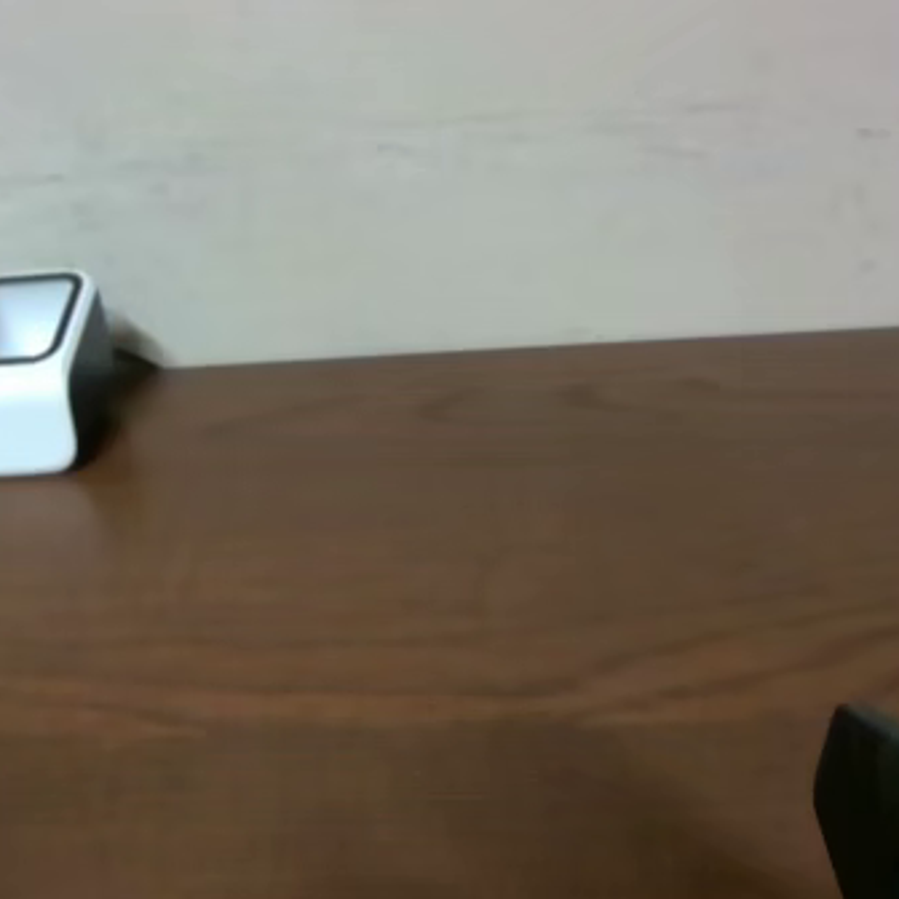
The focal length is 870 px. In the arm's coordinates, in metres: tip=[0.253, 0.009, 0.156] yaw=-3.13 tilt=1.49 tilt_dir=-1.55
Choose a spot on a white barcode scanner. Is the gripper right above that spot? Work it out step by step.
White barcode scanner: at (22, 365)
Spot straight below the gripper: below the picture
Offset right in the picture ≈ -0.209 m
Offset up in the picture ≈ 0.386 m
Picture right, in the arm's axes = (cos(yaw), sin(yaw)) = (cos(-3.13), sin(-3.13)) = (-1.000, -0.012)
Picture up, in the arm's axes = (-sin(yaw), cos(yaw)) = (0.012, -1.000)
Move = offset right × picture right + offset up × picture up = -0.209 × (-1.000, -0.012) + 0.386 × (0.012, -1.000) = (0.214, -0.383) m
Target = tip + move = (0.253, 0.009) + (0.214, -0.383) = (0.467, -0.374) m
Distance to move = √(0.214² + (-0.383)²) = 0.439 m
Lined up (within 0.02 m)? 0.439 ≥ 0.02, so no
